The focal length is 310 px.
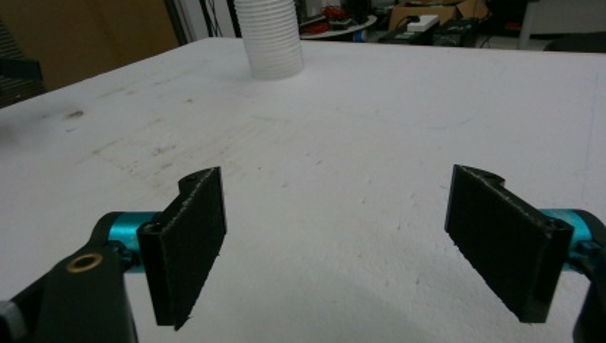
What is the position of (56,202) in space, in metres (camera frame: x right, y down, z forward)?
(-0.189, 0.023, 0.237)

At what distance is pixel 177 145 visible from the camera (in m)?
0.28

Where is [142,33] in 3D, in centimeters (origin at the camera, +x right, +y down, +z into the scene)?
(-91.1, -79.3, 175.9)

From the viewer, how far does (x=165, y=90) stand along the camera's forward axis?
0.42 m

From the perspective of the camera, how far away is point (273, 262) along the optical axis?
16.2 centimetres

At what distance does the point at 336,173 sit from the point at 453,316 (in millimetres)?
112

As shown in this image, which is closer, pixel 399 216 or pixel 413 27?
pixel 399 216

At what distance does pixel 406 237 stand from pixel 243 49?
48.9cm

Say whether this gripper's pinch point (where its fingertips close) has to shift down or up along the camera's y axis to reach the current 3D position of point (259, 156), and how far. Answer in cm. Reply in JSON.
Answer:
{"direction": "up", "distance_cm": 2.1}

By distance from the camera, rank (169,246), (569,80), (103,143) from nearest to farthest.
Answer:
(169,246)
(569,80)
(103,143)

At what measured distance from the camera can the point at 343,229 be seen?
6.79 inches

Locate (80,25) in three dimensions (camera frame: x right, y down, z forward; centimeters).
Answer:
(-106.8, -71.2, 148.7)

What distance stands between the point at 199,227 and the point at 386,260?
0.335 feet

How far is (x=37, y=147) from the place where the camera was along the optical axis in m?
0.33

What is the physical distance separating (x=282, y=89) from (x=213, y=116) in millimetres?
86

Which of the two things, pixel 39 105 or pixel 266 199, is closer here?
pixel 266 199

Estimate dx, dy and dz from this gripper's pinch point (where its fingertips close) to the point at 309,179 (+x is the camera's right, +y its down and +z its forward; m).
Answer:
(-0.004, -0.003, 0.101)

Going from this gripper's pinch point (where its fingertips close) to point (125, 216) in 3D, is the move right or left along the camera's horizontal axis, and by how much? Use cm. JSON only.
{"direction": "left", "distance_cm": 5.3}

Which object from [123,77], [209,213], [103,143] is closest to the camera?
[209,213]

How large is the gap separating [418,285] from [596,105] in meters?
0.22

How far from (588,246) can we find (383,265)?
0.09 m

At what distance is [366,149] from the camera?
233 millimetres

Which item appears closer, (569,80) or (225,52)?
(569,80)

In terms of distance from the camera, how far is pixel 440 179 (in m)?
0.19

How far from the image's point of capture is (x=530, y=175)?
185 millimetres

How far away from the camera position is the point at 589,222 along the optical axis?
69mm

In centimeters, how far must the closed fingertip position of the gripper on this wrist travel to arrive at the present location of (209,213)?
4.2
